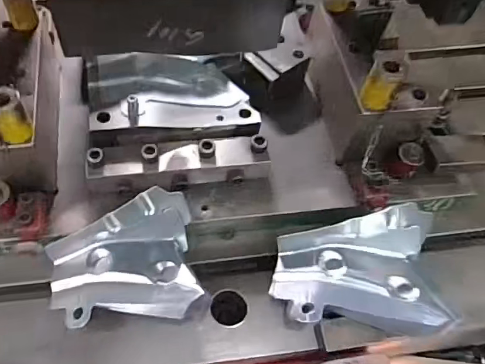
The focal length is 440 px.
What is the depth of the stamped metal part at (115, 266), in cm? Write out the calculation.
Endpoints: (50, 291), (204, 291)
Actual span: about 20.1 cm
Apparent span = 204 - 50 = 154 px
Distance = focal length * actual span / apparent span = 440 * 20.1 / 154 = 57.4 cm
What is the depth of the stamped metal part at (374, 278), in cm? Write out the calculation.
Endpoints: (269, 293), (438, 293)
Actual span: about 22.5 cm
Apparent span = 438 - 269 = 169 px
Distance = focal length * actual span / apparent span = 440 * 22.5 / 169 = 58.6 cm
